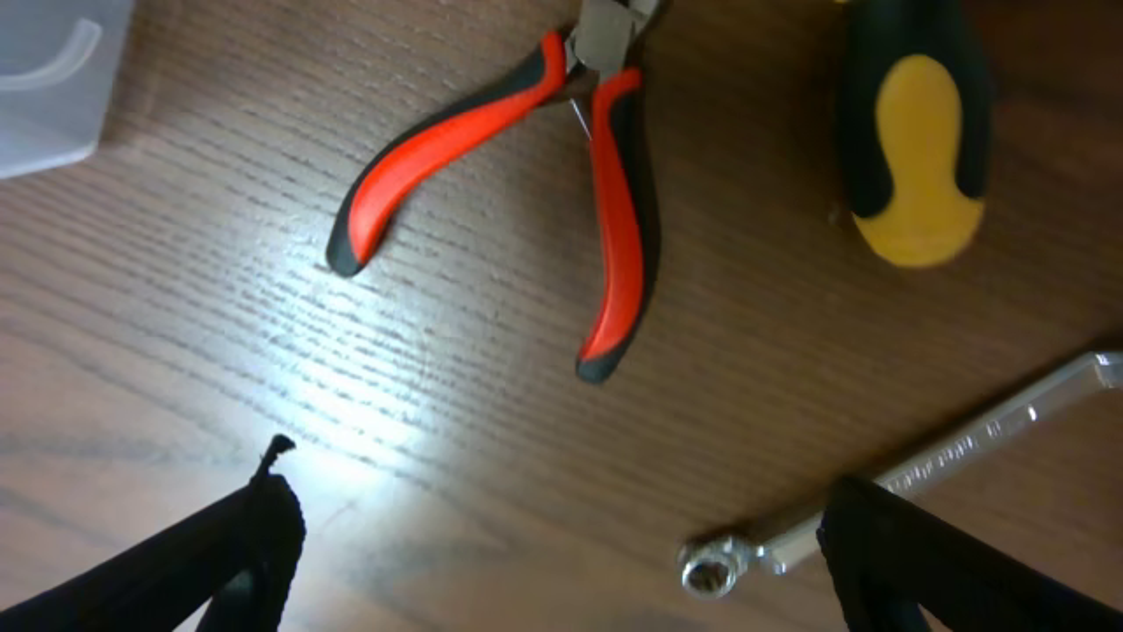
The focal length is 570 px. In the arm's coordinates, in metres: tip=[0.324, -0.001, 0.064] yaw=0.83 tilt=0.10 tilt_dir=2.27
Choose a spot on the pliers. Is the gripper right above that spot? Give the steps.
Pliers: pixel (583, 55)
Going straight down, the gripper lands at: (554, 347)
Error right in the picture ≈ 0.006 m
Error up in the picture ≈ 0.078 m
Picture right, in the arm's axes = (cos(yaw), sin(yaw)) = (cos(0.83), sin(0.83)) = (0.675, 0.738)
Picture up, in the arm's axes = (-sin(yaw), cos(yaw)) = (-0.738, 0.675)
Move = error right * picture right + error up * picture up = 0.006 * (0.675, 0.738) + 0.078 * (-0.738, 0.675) = (-0.054, 0.057) m
Goal = tip + move = (0.324, -0.001) + (-0.054, 0.057) = (0.270, 0.056) m
Distance to move = sqrt((-0.054)^2 + 0.057^2) = 0.079 m
Lined up (within 0.02 m)? 0.079 >= 0.02, so no
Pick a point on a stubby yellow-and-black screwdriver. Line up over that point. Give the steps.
Stubby yellow-and-black screwdriver: pixel (915, 90)
Going straight down, the gripper lands at: (554, 347)
Error right in the picture ≈ 0.074 m
Error up in the picture ≈ 0.070 m
Picture right, in the arm's axes = (cos(yaw), sin(yaw)) = (cos(0.83), sin(0.83)) = (0.675, 0.738)
Picture up, in the arm's axes = (-sin(yaw), cos(yaw)) = (-0.738, 0.675)
Move = error right * picture right + error up * picture up = 0.074 * (0.675, 0.738) + 0.070 * (-0.738, 0.675) = (-0.002, 0.102) m
Goal = tip + move = (0.324, -0.001) + (-0.002, 0.102) = (0.322, 0.101) m
Distance to move = sqrt((-0.002)^2 + 0.102^2) = 0.102 m
Already lined up (within 0.02 m)? 0.102 >= 0.02, so no
